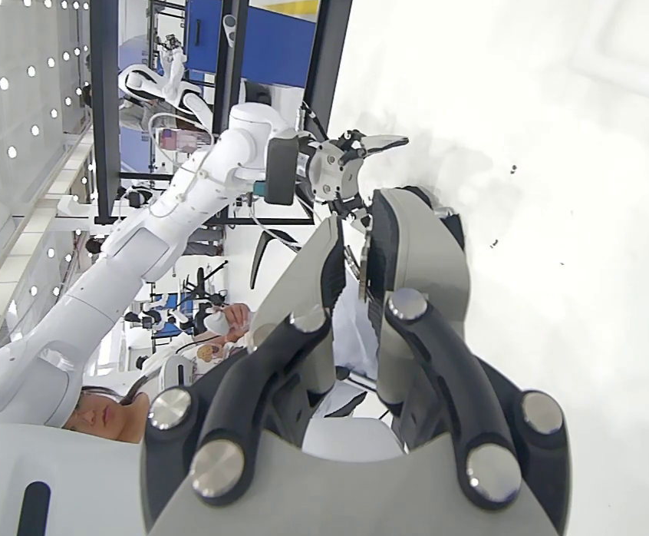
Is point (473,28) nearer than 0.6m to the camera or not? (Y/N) Y
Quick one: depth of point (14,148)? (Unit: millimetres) 5440mm
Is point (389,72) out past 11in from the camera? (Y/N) Y
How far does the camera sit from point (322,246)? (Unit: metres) 0.113m
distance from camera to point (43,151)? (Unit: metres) 5.916m
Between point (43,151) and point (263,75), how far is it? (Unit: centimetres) 558.1cm
